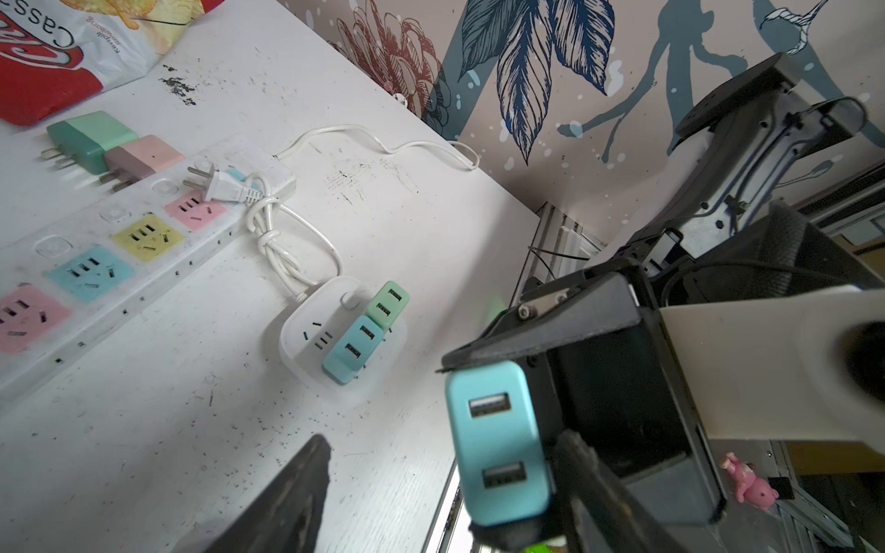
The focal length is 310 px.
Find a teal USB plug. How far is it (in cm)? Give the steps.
Pixel: (351, 352)
Edge pixels: (339, 339), (366, 361)
Apparent size = sqrt((366 - 339)^2 + (361 - 339)^2) = 35 px
True size: about 2.5 cm
Depth = focal length * true size / apparent size = 310 * 2.5 / 35 = 22.1 cm
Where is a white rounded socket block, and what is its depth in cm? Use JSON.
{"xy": [321, 319], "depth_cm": 28.5}
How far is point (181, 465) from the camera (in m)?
0.22
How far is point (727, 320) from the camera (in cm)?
11.5
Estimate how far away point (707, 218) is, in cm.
24.6
